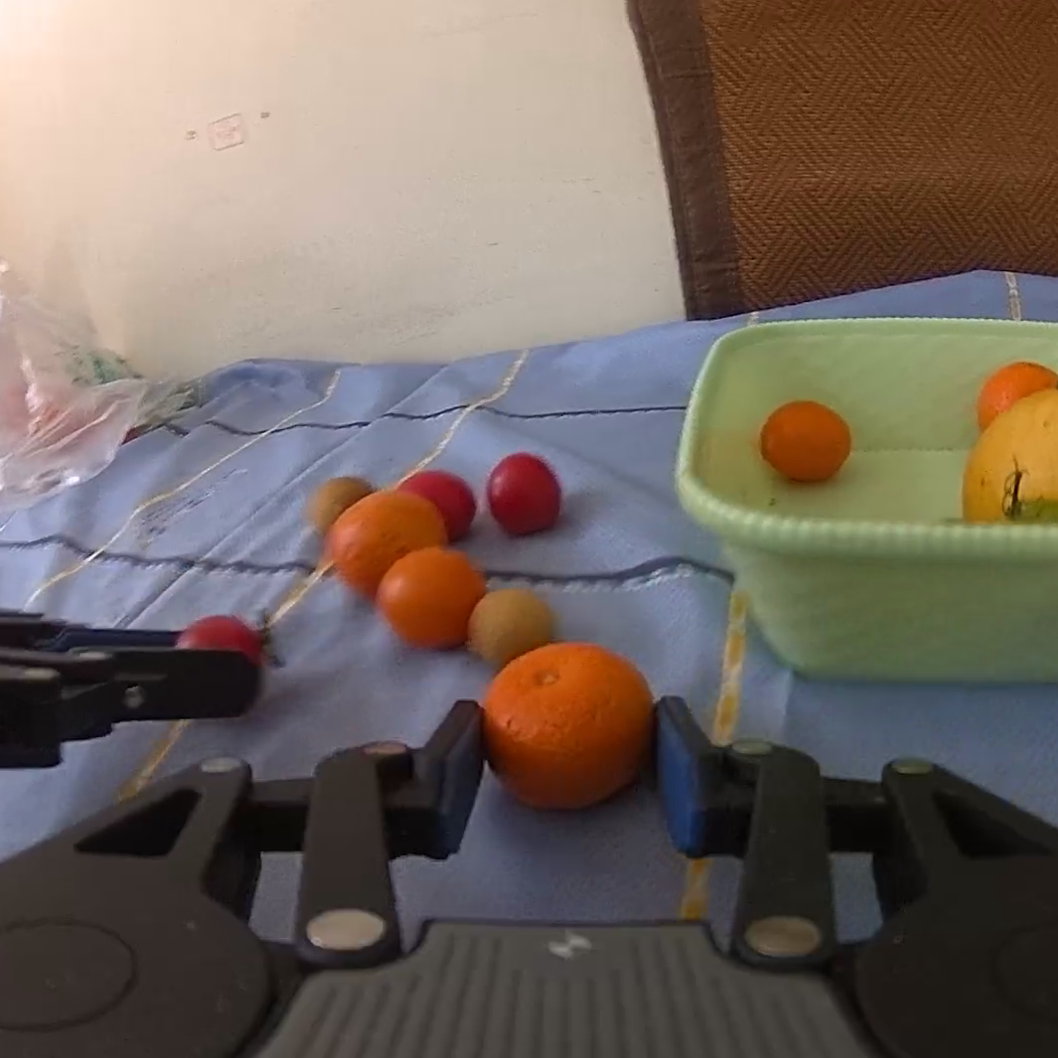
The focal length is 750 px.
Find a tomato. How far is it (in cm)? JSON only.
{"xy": [523, 490], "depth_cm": 26.2}
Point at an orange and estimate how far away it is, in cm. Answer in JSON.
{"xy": [567, 718], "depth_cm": 13.6}
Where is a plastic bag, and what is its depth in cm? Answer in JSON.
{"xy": [26, 408], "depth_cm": 42.0}
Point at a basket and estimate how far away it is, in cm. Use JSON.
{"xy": [865, 574], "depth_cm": 14.2}
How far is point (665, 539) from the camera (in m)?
0.245
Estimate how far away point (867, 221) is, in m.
0.368
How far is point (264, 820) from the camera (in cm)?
8.7
